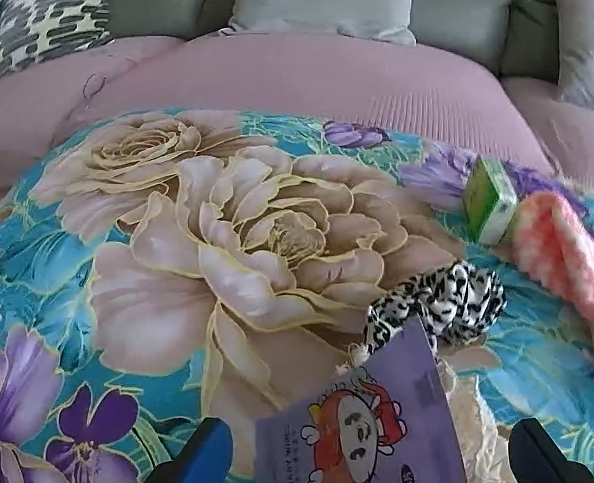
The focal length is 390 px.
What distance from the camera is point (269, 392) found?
19.5cm

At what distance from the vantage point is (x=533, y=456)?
0.250ft

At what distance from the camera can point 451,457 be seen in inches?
3.65

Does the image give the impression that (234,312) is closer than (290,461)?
No

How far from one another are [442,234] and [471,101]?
1.161ft

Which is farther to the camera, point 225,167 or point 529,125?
point 529,125

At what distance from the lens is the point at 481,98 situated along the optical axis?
0.548 meters

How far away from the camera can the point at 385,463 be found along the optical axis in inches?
4.25

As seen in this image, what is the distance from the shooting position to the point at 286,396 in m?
0.192

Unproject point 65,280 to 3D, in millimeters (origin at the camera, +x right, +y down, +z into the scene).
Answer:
(-166, 19, 242)

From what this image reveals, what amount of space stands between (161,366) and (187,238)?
97mm

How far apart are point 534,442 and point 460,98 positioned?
55.4 cm

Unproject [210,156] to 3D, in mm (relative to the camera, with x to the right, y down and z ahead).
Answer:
(-81, -80, 351)

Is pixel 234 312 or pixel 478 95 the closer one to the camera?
pixel 234 312

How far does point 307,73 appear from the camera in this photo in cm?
54.7

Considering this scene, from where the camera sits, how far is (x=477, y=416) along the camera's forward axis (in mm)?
139

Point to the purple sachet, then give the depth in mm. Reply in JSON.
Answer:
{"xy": [363, 446], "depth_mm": 118}

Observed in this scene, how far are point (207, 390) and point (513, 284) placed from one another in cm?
21.7
